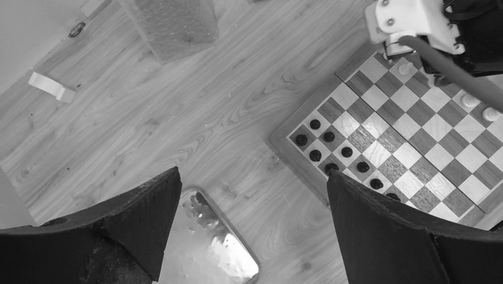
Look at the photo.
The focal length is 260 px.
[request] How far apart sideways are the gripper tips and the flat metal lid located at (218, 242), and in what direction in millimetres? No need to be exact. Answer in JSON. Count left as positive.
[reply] {"left_mm": 59}
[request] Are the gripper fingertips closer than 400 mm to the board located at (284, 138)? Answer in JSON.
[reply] {"answer": true}
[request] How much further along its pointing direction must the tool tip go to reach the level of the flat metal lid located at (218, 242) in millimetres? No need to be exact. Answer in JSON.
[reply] {"answer_mm": 58}
